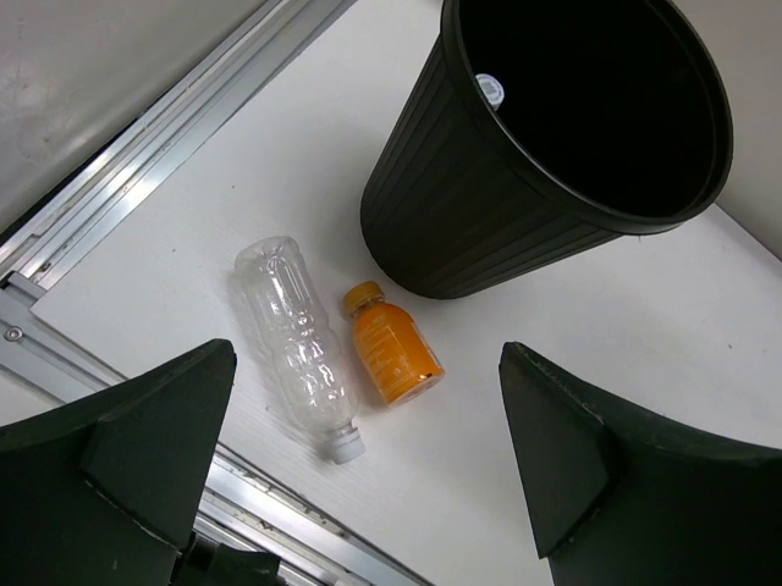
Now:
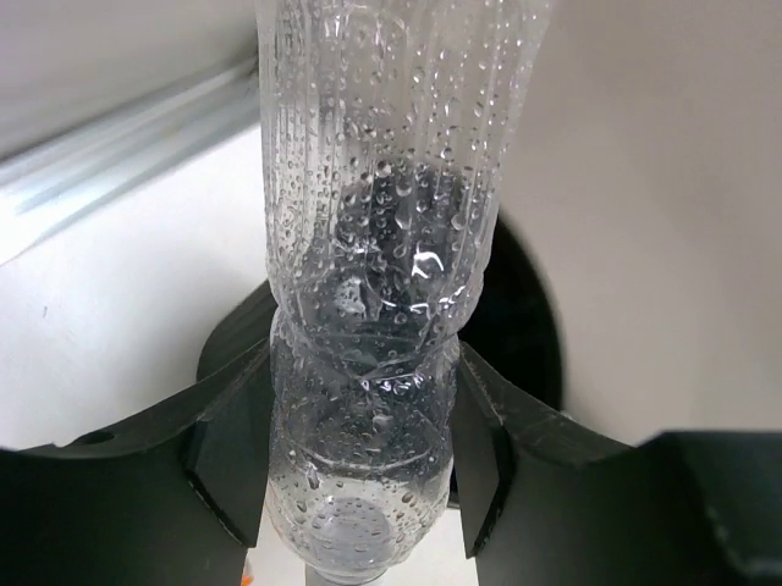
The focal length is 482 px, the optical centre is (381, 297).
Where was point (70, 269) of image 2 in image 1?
[240, 150]
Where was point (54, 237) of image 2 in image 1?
[222, 127]
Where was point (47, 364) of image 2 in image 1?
[243, 225]
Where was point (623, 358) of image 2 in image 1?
out of view
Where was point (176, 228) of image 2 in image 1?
[312, 103]
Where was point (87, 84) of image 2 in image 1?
out of view
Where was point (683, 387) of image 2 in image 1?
out of view
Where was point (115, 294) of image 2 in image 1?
[278, 165]
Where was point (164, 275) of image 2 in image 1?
[312, 143]
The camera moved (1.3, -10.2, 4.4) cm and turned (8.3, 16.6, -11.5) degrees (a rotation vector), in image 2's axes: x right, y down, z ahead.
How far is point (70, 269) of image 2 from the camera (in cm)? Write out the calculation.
In image 1: (240, 150)
Lens distortion: small
With the camera's turn undone = (240, 150) rotated by (-8.3, -16.6, 11.5) degrees = (110, 168)
Shift in y = 168 - 269 = -101 px
Pixels from centre = 168 - 297 = -129 px
Depth = (focal length * move down - pixels from centre * move ahead) / shift = (482 * (-10.2) - (-129) * 4.4) / (-101) = (-4916.4 - (-567.6)) / (-101) = -4348.8 / (-101) = 43.1 cm
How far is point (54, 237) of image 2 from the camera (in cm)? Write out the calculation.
In image 1: (222, 127)
Lens distortion: small
With the camera's turn undone = (222, 127) rotated by (-8.3, -16.6, 11.5) degrees = (95, 139)
Shift in y = 139 - 237 = -98 px
Pixels from centre = 139 - 297 = -158 px
Depth = (focal length * move down - pixels from centre * move ahead) / shift = (482 * (-10.2) - (-158) * 4.4) / (-98) = (-4916.4 - (-695.2)) / (-98) = -4221.2 / (-98) = 43.1 cm
